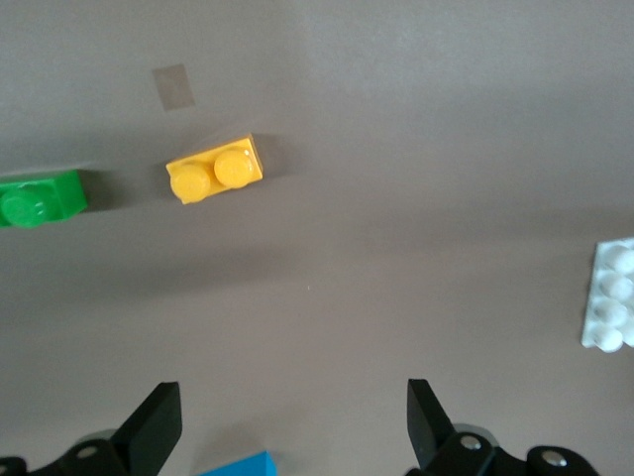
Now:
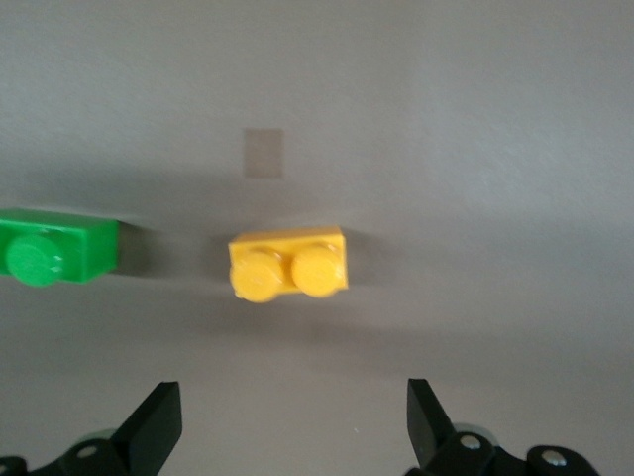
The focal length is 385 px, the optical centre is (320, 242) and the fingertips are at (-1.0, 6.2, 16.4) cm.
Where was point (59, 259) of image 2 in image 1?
[41, 204]
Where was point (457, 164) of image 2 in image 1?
[332, 60]
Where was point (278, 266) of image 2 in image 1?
[204, 172]
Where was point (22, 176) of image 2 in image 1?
out of view
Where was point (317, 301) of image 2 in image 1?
[250, 197]
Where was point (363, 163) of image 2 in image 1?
[256, 77]
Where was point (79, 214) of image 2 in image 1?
[44, 172]
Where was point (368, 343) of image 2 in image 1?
[297, 219]
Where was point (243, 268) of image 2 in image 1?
[179, 179]
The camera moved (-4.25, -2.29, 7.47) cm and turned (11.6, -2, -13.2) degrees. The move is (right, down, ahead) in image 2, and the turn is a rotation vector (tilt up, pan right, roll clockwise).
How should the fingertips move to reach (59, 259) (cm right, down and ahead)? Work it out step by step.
Same point in image 1: (41, 204)
Lens distortion: small, but there's too little parallax to triangulate reliably
Estimated depth ≈ 19.1 cm
Right of the camera ≈ -13.1 cm
Down from the camera ≈ 0.9 cm
Offset = (right, down, depth) - fingertips = (-13.1, 0.9, 19.1) - (-1.0, 6.2, 16.4) = (-12.1, -5.3, 2.7) cm
If I closed now, would that point be between the fingertips? no
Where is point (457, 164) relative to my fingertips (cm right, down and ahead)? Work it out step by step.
Same point in image 1: (332, 60)
Lens distortion: small
Without the rotation = (332, 60) rotated by (-11.6, 2, 13.2) degrees = (374, 155)
Shift in x = 374 - 457 = -83 px
Pixels from centre = 374 - 320 = 54 px
Depth = (focal length × move right - pixels from centre × move ahead) / shift = (385 × (-4.25) - 54 × 7.47) / (-83) = (-1636.25 - 403.38) / (-83) = -2039.63 / (-83) = 24.6 cm
Right of the camera = (x - centre x) × depth / focal length = (457 - 320) × 24.6 / 385 = 8.8 cm
Down from the camera = (y - centre y) × depth / focal length = (164 - 242) × 24.6 / 385 = -5.0 cm
Offset = (right, down, depth) - fingertips = (8.8, -5.0, 24.6) - (-1.0, 6.2, 16.4) = (9.8, -11.2, 8.2) cm
If I closed now, would that point be between the fingertips? no
